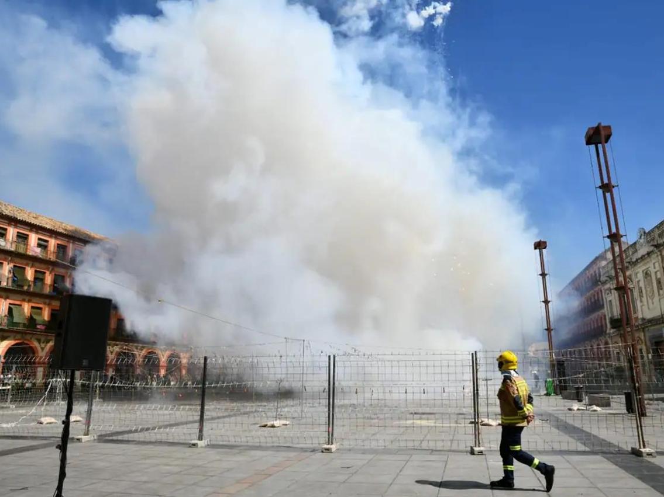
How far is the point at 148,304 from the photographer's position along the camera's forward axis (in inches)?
1463

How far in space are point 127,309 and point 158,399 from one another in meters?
14.4

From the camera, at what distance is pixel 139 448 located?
926 cm

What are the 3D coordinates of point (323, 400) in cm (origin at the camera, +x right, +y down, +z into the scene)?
(-38, 712, 2306)

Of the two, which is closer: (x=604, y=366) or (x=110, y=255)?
(x=604, y=366)

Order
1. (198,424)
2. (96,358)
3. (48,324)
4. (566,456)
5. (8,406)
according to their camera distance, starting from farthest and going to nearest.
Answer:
(48,324)
(8,406)
(198,424)
(566,456)
(96,358)

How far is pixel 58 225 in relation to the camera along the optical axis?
137ft

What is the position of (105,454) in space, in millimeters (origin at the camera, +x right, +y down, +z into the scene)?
(-3965, 3597, 8643)

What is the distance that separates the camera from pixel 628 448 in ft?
28.7

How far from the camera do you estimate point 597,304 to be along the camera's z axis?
5302 centimetres

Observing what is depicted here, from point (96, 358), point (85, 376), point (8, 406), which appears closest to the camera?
point (96, 358)

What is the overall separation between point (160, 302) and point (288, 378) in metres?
16.9

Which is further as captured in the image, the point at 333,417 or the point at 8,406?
the point at 8,406

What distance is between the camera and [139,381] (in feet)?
86.9

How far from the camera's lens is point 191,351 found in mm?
35193

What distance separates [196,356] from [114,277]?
29.6 ft

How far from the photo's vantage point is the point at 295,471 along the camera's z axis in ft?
23.0

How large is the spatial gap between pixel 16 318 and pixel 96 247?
9.52m

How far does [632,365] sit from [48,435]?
1189cm

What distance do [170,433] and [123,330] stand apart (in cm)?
3093

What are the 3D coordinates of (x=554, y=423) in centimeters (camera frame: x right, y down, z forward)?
(613, 481, 1360)

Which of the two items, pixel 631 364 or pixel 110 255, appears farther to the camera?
pixel 110 255

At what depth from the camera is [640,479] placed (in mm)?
6217
